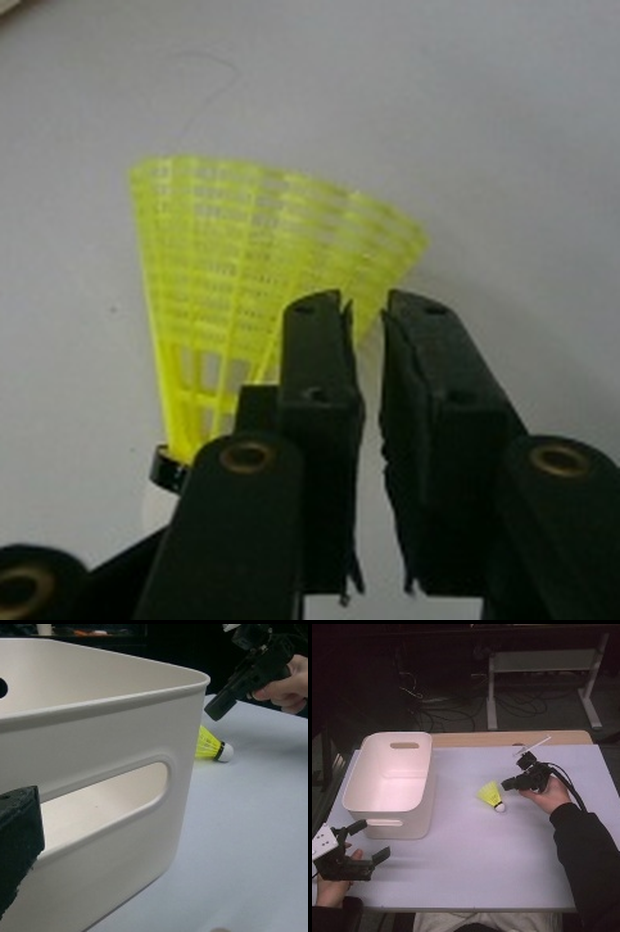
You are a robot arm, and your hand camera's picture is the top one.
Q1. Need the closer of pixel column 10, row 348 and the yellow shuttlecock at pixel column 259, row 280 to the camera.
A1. The yellow shuttlecock at pixel column 259, row 280.

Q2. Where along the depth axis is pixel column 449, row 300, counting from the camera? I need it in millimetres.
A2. 167 mm.

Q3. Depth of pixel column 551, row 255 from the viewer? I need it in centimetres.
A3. 16.7 cm.

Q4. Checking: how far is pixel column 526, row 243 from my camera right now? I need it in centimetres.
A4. 17.0 cm.

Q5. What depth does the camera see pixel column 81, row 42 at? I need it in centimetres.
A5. 22.8 cm.

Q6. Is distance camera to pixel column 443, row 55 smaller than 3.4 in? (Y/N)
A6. N.

